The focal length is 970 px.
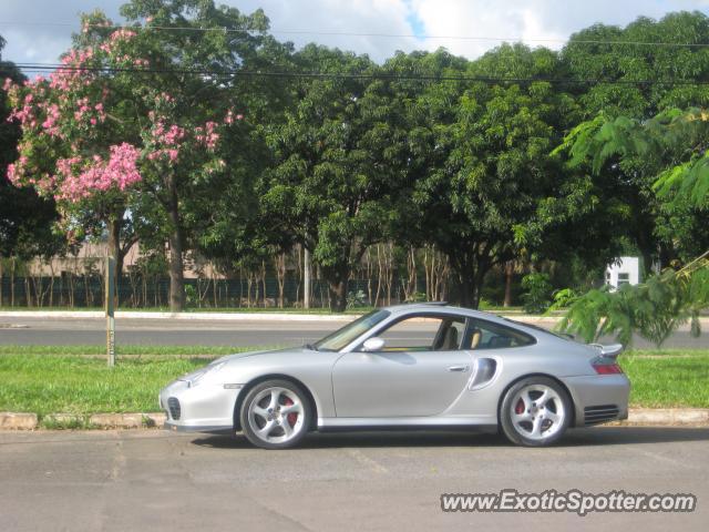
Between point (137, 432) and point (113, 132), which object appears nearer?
point (137, 432)

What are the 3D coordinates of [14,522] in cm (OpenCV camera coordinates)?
(-218, 165, 624)

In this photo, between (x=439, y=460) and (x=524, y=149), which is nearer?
(x=439, y=460)

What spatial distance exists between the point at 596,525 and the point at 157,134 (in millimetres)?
25157

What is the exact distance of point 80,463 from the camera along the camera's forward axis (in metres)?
8.25

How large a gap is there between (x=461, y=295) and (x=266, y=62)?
531 inches

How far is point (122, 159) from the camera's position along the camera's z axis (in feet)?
96.8

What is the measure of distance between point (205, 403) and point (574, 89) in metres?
32.0

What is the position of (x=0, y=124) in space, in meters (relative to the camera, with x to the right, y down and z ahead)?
(-13.45, -5.37, 36.84)

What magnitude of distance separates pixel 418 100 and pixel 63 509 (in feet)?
100

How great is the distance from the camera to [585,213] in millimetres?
34594

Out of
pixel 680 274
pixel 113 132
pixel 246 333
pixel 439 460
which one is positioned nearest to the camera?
pixel 439 460

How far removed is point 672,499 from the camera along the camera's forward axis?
6.91m

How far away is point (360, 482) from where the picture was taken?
748 cm

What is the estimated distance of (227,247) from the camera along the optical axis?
36344 millimetres

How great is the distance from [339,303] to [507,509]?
97.0 ft

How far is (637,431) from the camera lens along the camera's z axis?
10266mm

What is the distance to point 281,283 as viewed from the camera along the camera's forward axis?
148 ft

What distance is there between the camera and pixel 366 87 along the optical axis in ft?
117

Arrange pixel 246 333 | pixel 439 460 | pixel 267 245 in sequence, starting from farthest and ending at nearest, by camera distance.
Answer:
pixel 267 245 > pixel 246 333 > pixel 439 460

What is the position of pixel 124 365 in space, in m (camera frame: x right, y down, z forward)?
(-3.47, 1.50, 14.64)

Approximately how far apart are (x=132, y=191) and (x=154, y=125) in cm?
249

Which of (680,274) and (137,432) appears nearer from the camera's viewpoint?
(137,432)
